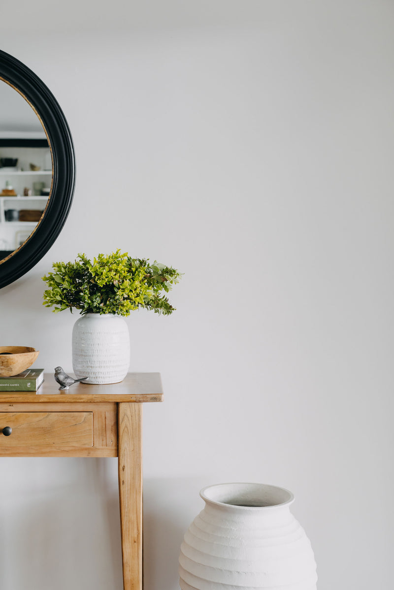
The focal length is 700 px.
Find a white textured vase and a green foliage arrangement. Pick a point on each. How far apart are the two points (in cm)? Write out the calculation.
White textured vase: at (101, 348), depth ≈ 212.2 cm
Green foliage arrangement: at (110, 285), depth ≈ 211.7 cm
Gap across the image ≈ 19.5 cm
Depth gap = 212.2 - 211.7 = 0.5 cm
Total distance = √(gap across the image² + depth gap²) = √(19.5² + 0.5²) = 19.5 cm
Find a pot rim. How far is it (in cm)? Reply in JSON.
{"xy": [245, 490], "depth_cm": 227.3}
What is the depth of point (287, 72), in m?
2.447
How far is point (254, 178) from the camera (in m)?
2.444
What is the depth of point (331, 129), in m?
2.460
